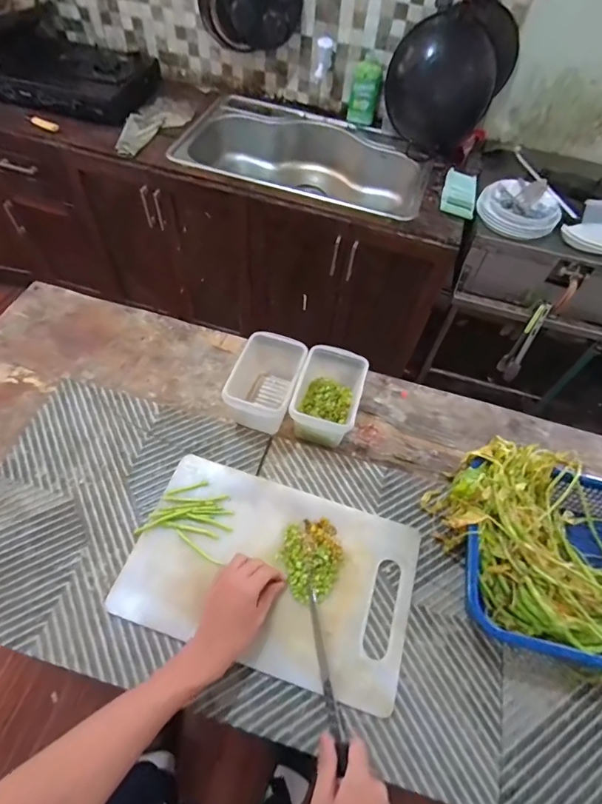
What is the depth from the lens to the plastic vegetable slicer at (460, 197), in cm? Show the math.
Edge pixels: (464, 173), (454, 216)
Physical span parallel to the image plane ~ 14.0 cm
Span in the image = sqrt((464 - 454)**2 + (216 - 173)**2) = 44 px
Focal length ~ 430 px
Depth = focal length * physical span / span in the image = 430 * 14.0 / 44 = 136.8 cm
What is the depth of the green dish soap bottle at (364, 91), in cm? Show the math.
Edge pixels: (369, 56), (358, 125)
Physical span parallel to the image plane ~ 24.3 cm
Span in the image = sqrt((369 - 358)**2 + (125 - 56)**2) = 70 px
Depth = focal length * physical span / span in the image = 430 * 24.3 / 70 = 149.3 cm
